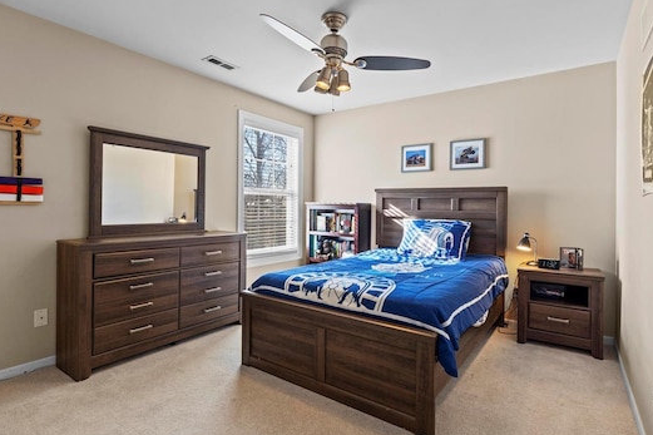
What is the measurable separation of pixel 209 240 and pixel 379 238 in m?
2.06

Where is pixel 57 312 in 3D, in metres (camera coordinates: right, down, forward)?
(-2.07, 0.73, 2.95)

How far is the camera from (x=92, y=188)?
3112 mm

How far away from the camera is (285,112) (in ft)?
16.1

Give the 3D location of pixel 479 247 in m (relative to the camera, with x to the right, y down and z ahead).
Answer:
(1.64, 0.32, 3.82)

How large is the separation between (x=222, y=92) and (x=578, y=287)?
162 inches

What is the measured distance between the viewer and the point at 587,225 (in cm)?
337

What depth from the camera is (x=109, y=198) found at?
3.24 meters

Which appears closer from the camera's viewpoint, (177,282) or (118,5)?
(118,5)

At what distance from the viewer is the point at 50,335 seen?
294cm

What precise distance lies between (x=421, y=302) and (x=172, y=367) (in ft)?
6.50

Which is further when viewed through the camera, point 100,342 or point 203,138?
point 203,138

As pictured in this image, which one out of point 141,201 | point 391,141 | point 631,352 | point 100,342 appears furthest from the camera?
point 391,141

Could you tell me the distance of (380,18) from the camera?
2601 millimetres

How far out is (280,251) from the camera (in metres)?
4.89

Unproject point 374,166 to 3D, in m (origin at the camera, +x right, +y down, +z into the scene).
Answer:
(0.64, -0.68, 4.82)

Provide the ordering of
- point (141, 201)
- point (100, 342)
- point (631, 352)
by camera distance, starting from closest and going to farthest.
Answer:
point (631, 352), point (100, 342), point (141, 201)

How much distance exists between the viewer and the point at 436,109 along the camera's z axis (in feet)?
14.0

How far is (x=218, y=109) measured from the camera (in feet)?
13.4

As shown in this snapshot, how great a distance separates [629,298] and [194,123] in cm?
403

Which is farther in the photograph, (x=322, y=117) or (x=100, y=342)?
(x=322, y=117)

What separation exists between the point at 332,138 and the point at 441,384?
12.3ft

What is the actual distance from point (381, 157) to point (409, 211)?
2.86 feet
